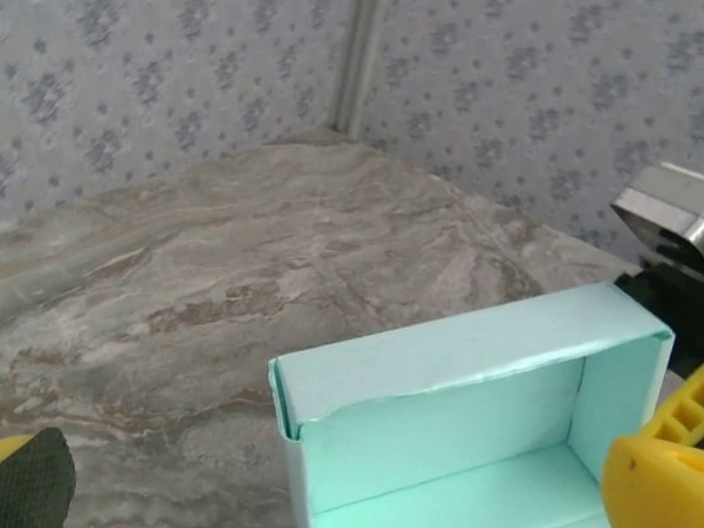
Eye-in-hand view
* **which farther the spot at pixel column 159, row 353 vs the box at column 469, row 442:** spot at pixel column 159, row 353
* **the spot at pixel column 291, row 360 or the spot at pixel column 494, row 412 farther away:** spot at pixel column 494, row 412
* **sensor-to-spot at pixel column 674, row 416 distance (m):** 0.228
* **the spot at pixel column 459, row 68 depth estimate (m):** 0.766
